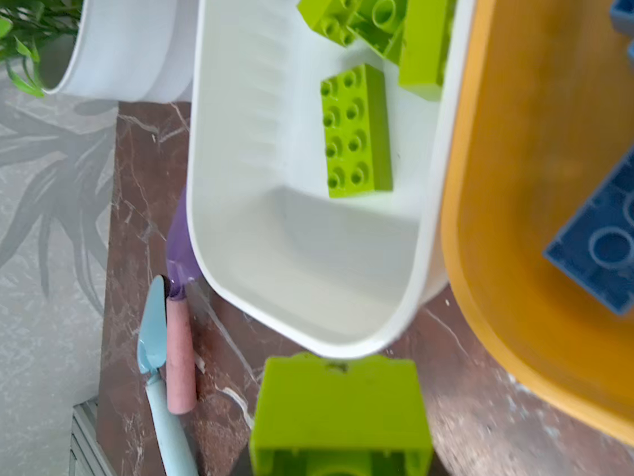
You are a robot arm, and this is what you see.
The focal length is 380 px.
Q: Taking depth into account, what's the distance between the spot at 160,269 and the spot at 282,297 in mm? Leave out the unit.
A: 244
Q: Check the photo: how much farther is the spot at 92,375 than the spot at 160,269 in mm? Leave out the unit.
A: 221
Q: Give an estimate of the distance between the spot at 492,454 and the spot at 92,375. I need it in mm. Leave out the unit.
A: 637
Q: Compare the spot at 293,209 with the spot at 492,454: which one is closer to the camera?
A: spot at 492,454
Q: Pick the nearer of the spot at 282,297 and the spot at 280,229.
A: spot at 282,297
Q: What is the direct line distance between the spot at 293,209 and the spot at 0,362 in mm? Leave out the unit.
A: 521
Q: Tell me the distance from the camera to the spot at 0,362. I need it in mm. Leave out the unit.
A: 536
